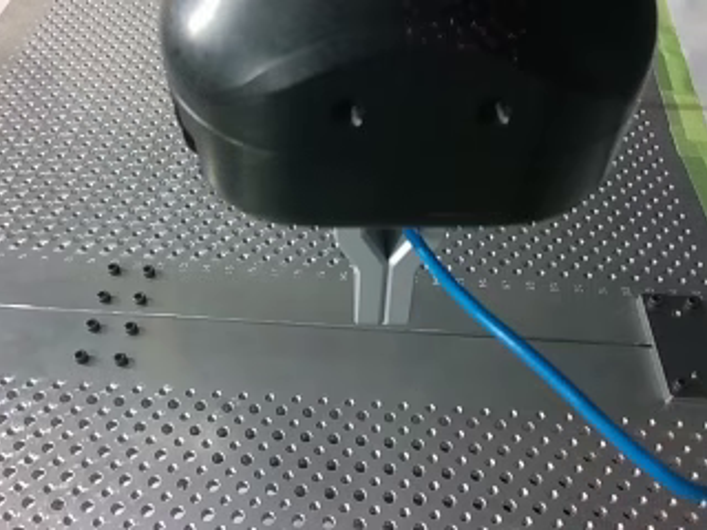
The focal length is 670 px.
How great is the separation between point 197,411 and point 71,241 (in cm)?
21.6

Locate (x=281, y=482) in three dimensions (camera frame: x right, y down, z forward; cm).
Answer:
(-4.9, 14.9, 45.4)

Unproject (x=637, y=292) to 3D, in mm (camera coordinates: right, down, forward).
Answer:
(241, 24, 580)

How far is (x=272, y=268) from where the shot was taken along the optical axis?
0.581m

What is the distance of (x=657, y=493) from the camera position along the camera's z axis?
0.461 meters

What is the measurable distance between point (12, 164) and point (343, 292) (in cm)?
36.1

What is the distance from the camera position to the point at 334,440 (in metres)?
0.476

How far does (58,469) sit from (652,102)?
69.3 centimetres

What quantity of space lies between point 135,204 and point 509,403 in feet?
1.244

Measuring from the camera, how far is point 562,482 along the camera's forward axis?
46.4 centimetres

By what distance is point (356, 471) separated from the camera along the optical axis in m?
0.461

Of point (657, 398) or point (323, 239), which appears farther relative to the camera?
point (323, 239)

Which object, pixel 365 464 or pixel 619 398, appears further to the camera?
pixel 619 398

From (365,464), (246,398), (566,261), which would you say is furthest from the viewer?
(566,261)

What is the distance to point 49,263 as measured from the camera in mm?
574

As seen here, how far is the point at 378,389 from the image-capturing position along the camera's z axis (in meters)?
0.505

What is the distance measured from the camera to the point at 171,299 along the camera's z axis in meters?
0.554

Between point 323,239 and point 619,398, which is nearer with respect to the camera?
point 619,398

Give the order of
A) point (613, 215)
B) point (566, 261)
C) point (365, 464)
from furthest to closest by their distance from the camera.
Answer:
point (613, 215) > point (566, 261) > point (365, 464)

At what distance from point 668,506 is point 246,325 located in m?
0.330

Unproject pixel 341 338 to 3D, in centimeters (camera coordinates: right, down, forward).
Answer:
(-1.0, 5.9, 53.4)

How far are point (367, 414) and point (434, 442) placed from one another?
52mm

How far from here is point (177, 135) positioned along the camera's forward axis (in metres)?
0.694
